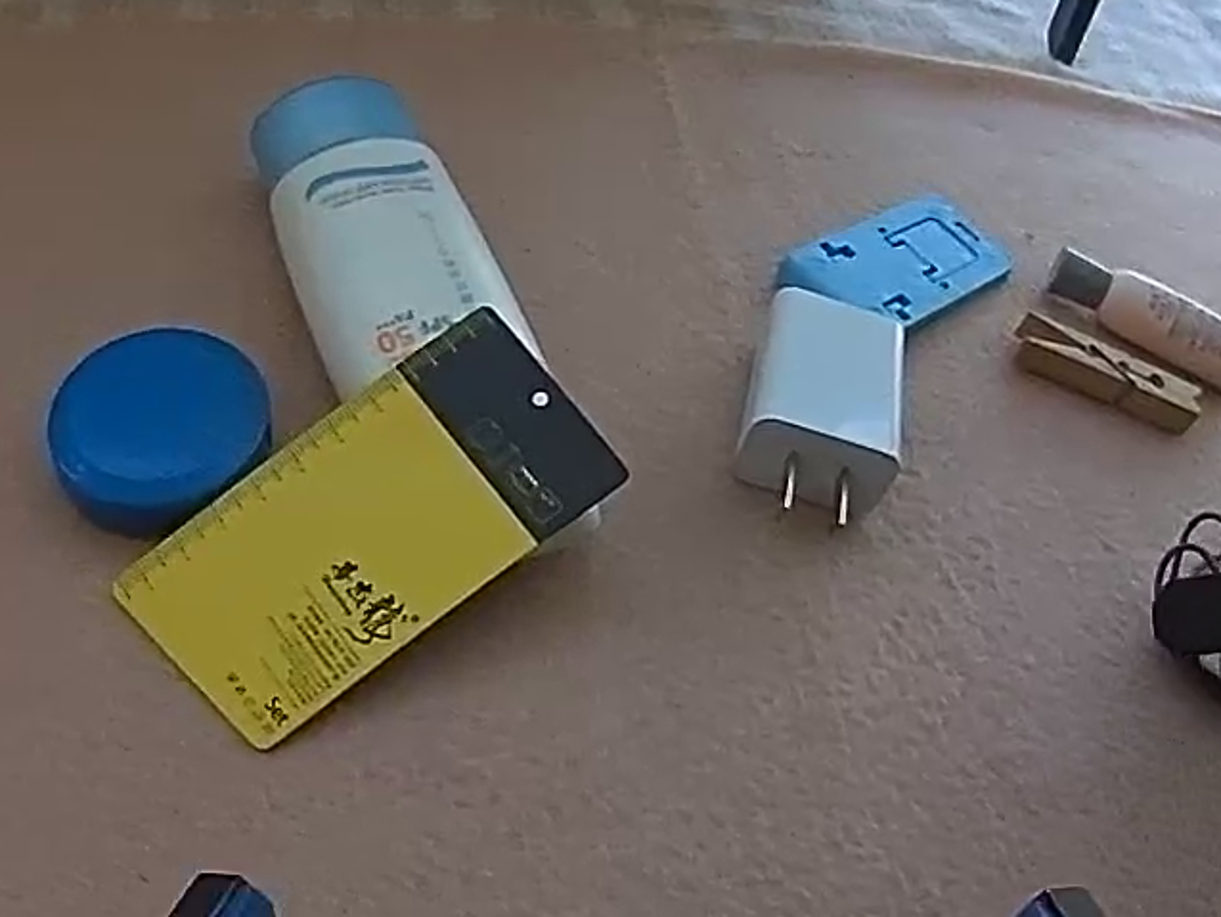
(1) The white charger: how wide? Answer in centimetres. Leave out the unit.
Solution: 3.7
